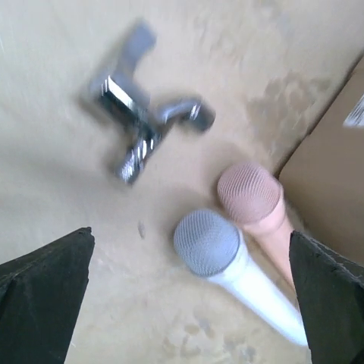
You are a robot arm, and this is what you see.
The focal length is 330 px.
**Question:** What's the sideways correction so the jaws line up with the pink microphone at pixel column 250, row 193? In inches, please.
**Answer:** 1.5 in right

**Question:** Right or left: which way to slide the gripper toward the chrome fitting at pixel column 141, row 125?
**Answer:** Left

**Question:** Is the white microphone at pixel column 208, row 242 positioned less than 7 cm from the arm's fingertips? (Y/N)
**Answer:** N

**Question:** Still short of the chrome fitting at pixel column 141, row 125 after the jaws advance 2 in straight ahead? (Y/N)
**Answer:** Y

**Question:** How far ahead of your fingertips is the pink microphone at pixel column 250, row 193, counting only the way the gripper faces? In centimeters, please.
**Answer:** 7.5 cm

